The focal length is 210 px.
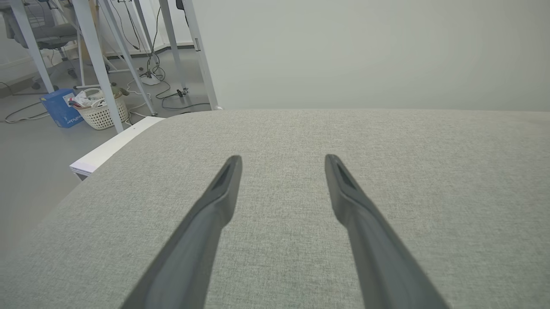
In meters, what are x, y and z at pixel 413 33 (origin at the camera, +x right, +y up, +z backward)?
(0.321, 0.265, -0.472)

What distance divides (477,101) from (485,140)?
0.381m

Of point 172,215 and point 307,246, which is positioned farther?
point 172,215

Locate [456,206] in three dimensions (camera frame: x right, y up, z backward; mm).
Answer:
(171, -55, -191)

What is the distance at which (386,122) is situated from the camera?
330mm

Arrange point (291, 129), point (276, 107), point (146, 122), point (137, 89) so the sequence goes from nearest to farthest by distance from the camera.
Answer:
point (291, 129) → point (276, 107) → point (146, 122) → point (137, 89)

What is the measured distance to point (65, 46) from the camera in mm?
1833

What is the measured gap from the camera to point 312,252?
0.173 meters

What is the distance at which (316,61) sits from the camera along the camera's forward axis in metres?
0.555

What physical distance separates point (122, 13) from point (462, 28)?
2.746 meters

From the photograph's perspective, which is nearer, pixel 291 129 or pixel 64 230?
pixel 64 230

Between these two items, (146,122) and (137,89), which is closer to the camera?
(146,122)

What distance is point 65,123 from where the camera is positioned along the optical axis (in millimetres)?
1208

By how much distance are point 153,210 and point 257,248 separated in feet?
0.411

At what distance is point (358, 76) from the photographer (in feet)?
1.830

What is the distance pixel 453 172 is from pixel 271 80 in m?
0.493

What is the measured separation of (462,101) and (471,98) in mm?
20

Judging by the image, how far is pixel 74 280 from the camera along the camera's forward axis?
6.69 inches

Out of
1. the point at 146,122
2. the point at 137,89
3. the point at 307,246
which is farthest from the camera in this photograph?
the point at 137,89

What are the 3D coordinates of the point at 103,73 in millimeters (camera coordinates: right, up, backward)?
(-704, 306, -837)

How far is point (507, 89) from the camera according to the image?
49.9cm

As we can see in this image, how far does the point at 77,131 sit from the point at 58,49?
1.307 meters

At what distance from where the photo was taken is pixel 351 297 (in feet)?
0.480
